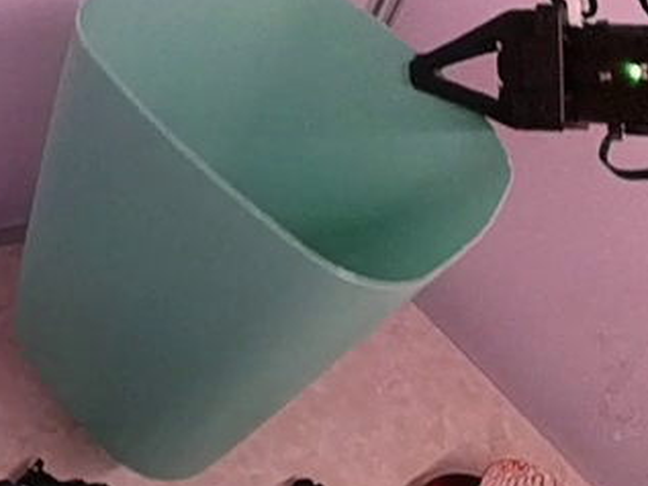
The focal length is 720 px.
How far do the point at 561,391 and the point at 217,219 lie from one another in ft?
2.21

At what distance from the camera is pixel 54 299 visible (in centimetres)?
38.0

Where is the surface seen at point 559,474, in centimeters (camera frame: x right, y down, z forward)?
(26.1, 24.2, 72.9)

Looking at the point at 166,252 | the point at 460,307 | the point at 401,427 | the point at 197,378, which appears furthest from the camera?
the point at 460,307

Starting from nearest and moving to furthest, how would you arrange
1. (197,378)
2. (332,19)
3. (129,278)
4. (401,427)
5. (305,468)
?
(129,278) < (197,378) < (332,19) < (305,468) < (401,427)

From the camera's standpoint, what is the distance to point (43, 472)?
0.47m

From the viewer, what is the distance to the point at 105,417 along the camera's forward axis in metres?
0.41

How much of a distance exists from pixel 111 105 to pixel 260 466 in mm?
376

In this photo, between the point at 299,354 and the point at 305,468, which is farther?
the point at 305,468

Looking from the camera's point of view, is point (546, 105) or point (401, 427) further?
point (401, 427)

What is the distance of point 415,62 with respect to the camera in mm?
421

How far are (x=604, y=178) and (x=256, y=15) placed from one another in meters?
0.48

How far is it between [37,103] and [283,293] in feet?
1.40

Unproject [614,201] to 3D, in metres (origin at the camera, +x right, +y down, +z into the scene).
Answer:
(0.320, -0.051, 0.754)

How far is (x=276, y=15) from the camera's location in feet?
1.45

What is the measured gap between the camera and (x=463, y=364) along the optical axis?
2.654 ft

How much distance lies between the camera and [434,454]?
672mm

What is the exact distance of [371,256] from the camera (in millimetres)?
458

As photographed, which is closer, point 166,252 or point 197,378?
point 166,252

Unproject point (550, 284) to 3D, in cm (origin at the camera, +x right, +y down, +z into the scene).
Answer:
(26.7, 4.4, 82.3)

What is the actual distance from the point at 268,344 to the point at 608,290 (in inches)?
22.67

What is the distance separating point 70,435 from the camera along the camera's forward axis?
0.51 m

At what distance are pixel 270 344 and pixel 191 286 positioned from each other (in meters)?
0.04
